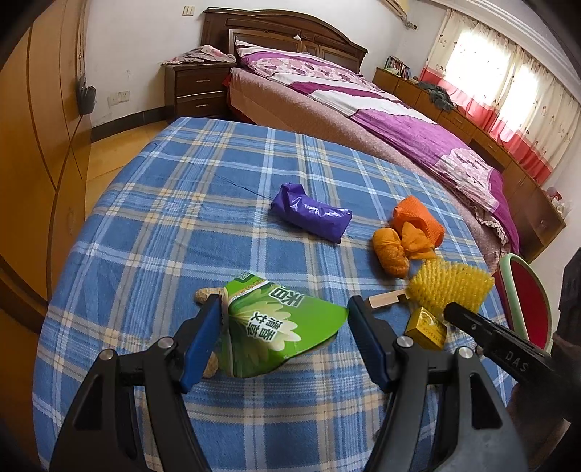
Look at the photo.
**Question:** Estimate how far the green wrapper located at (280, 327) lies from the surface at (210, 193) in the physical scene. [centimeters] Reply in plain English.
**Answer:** Taking depth into account, the surface at (210, 193) and the green wrapper located at (280, 327) are 17.1cm apart.

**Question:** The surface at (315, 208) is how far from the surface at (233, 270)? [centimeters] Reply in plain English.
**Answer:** The 3D distance between the surface at (233, 270) and the surface at (315, 208) comes to 9.5cm.

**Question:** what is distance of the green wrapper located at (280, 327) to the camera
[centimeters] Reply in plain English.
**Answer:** Measured from the camera, the green wrapper located at (280, 327) is 9.6cm away.

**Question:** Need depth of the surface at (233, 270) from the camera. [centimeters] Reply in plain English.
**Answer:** In this image, the depth of the surface at (233, 270) is roughly 17.3cm.

